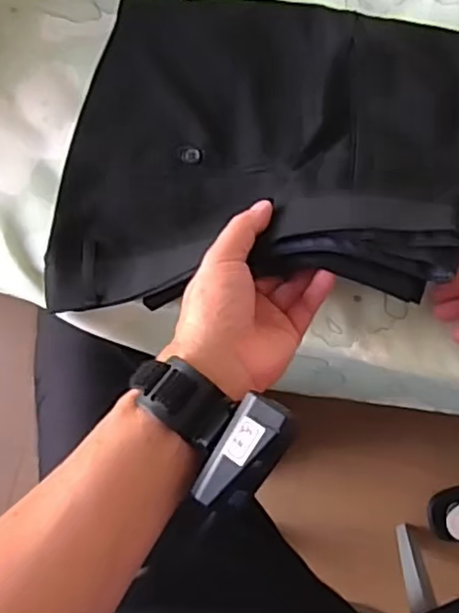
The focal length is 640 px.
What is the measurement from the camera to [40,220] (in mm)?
559

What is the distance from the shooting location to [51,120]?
579mm

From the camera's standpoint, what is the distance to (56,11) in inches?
23.55

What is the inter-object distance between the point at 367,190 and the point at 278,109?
11.7 cm

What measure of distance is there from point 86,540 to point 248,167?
0.309 m

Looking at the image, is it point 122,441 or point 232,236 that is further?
point 232,236

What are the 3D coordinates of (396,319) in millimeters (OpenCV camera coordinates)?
(135, 11, 498)

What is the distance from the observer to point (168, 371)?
0.373 m

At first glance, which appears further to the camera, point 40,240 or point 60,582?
point 40,240

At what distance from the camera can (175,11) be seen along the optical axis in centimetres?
54.4

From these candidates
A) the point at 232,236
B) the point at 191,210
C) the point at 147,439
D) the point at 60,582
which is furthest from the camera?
the point at 191,210

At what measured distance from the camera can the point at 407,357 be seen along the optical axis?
19.87 inches

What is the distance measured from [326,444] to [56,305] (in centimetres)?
72.2

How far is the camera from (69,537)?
1.095 feet

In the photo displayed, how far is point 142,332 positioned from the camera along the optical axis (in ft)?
1.929

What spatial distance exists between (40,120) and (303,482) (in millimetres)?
784

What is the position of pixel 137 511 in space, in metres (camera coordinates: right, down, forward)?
(-0.049, 0.113, 0.354)

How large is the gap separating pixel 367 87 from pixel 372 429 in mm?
753

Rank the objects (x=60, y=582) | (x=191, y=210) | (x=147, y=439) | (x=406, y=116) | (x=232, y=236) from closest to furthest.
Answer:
1. (x=60, y=582)
2. (x=147, y=439)
3. (x=232, y=236)
4. (x=406, y=116)
5. (x=191, y=210)

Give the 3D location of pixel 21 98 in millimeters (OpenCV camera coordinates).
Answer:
(-173, -176, 581)

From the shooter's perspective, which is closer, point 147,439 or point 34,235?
point 147,439

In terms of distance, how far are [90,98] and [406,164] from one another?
269 mm

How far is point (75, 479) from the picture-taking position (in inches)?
13.88
